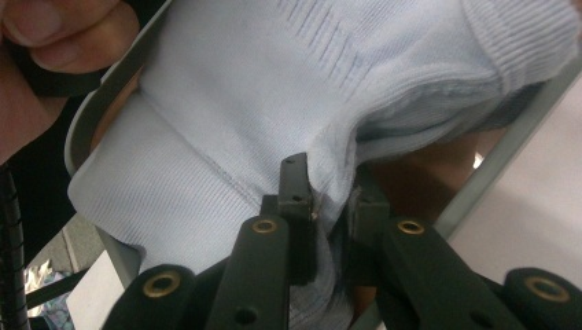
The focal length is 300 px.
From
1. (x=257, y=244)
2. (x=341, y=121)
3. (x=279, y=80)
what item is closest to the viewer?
(x=257, y=244)

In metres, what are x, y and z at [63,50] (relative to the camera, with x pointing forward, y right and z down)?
(0.089, -0.068, -0.034)

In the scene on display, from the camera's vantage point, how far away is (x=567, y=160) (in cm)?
14.2

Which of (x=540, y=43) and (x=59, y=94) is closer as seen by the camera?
(x=540, y=43)

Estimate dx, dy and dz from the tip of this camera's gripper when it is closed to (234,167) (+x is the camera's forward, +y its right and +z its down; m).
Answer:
(0.014, -0.033, -0.005)

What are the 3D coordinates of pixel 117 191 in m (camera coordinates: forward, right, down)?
(0.134, -0.078, 0.012)

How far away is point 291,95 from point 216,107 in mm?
41

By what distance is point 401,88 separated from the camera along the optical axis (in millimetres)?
81

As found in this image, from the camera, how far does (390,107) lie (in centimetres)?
8.4

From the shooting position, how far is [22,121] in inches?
3.84

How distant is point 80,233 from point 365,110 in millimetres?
1462

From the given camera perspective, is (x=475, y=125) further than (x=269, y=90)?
No

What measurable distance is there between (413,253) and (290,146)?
0.067 metres

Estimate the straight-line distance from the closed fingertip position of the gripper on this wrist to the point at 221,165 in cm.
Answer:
4.3

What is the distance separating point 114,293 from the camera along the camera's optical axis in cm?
23.0

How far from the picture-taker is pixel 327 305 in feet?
0.276

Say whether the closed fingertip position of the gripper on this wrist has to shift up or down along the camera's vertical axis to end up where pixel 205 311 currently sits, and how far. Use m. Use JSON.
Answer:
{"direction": "down", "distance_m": 0.023}

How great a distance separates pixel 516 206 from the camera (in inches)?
5.64

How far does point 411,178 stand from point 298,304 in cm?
6.3

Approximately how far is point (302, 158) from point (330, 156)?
14 mm

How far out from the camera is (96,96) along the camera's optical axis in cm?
17.9

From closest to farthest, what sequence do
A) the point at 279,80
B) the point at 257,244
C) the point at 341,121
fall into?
the point at 257,244 → the point at 341,121 → the point at 279,80

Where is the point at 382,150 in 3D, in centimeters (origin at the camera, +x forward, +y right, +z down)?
(9.6, 2.9, -0.4)

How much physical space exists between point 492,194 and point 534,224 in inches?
0.83

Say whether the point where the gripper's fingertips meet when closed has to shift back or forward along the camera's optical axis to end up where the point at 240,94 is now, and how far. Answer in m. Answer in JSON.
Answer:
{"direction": "forward", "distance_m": 0.025}

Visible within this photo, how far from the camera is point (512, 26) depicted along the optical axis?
0.074 m

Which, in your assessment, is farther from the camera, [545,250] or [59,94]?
[545,250]
